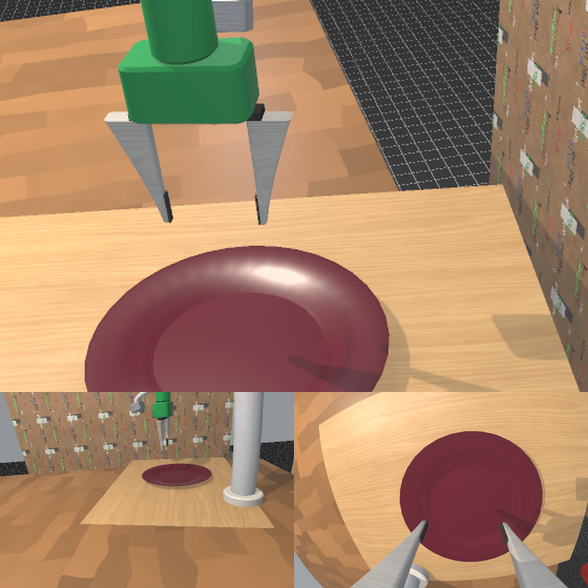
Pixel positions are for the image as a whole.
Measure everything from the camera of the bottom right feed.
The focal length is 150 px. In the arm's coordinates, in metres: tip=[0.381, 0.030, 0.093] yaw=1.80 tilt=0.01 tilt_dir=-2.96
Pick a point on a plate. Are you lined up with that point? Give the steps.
Plate: at (470, 495)
Where the gripper would land: (465, 488)
Offset right in the image ≈ 0.010 m
Offset up in the image ≈ -0.011 m
Image right, in the arm's axes = (cos(yaw), sin(yaw)) = (cos(1.80), sin(1.80)) = (-0.227, 0.974)
Image up, in the arm's axes = (-sin(yaw), cos(yaw)) = (-0.974, -0.227)
Move = offset right × image right + offset up × image up = 0.010 × (-0.227, 0.974) + (-0.011) × (-0.974, -0.227) = (0.008, 0.012) m
New position = tip + move = (0.381, 0.030) + (0.008, 0.012) = (0.389, 0.042) m
Distance to move = √(0.008² + 0.012²) = 0.014 m
Lined up (within 0.02 m)? 0.014 < 0.02, so yes
